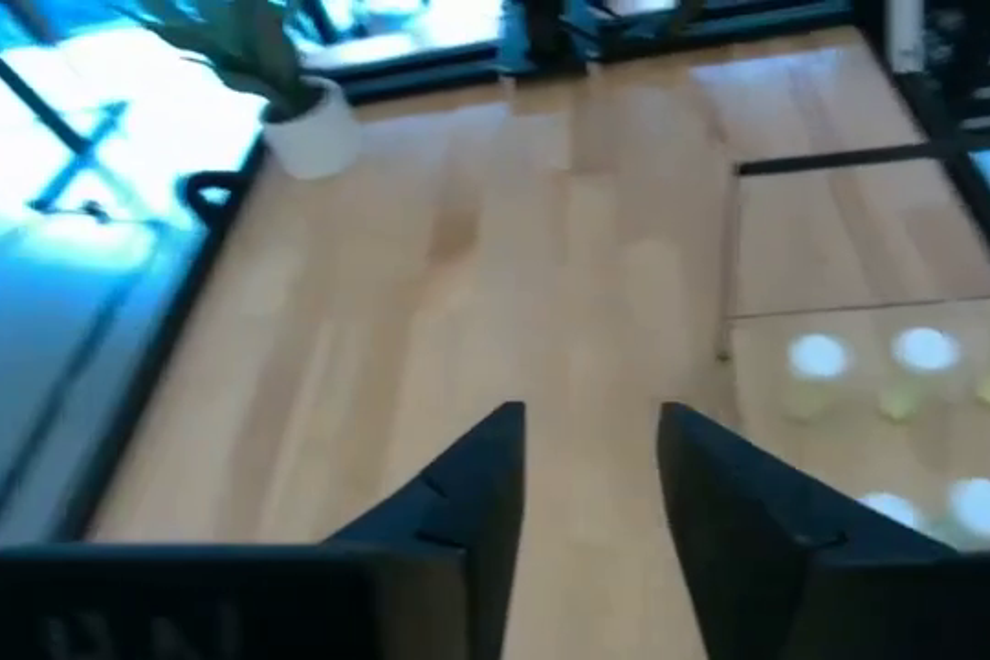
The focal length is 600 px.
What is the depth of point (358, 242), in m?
0.613
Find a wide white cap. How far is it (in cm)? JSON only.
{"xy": [818, 356], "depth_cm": 31.7}
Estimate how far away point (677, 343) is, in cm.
46.8
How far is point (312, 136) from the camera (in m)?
0.656
